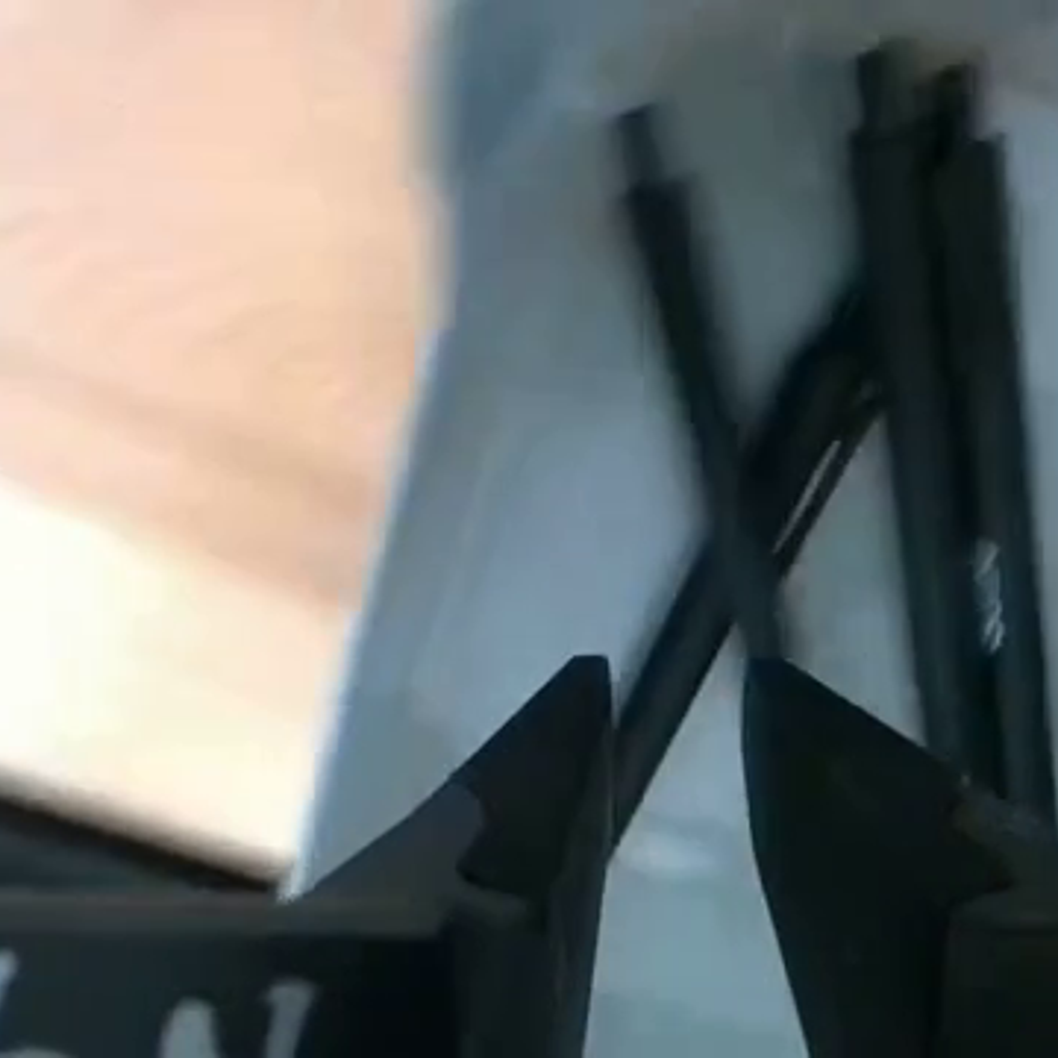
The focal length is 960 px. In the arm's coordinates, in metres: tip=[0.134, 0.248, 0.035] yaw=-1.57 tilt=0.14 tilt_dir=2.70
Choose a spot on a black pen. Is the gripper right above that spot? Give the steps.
Black pen: at (703, 601)
Spot straight below the gripper: (680, 505)
Offset right in the image ~ 0.004 m
Offset up in the image ~ -0.015 m
Image right, in the arm's axes = (cos(yaw), sin(yaw)) = (cos(-1.57), sin(-1.57)) = (0.001, -1.000)
Image up, in the arm's axes = (-sin(yaw), cos(yaw)) = (1.000, 0.001)
Move = offset right * image right + offset up * image up = 0.004 * (0.001, -1.000) + (-0.015) * (1.000, 0.001) = (-0.015, -0.004) m
New position = tip + move = (0.134, 0.248) + (-0.015, -0.004) = (0.119, 0.244) m
Length of the move = sqrt((-0.015)**2 + (-0.004)**2) = 0.016 m
Lined up (within 0.02 m)? 0.016 < 0.02, so yes
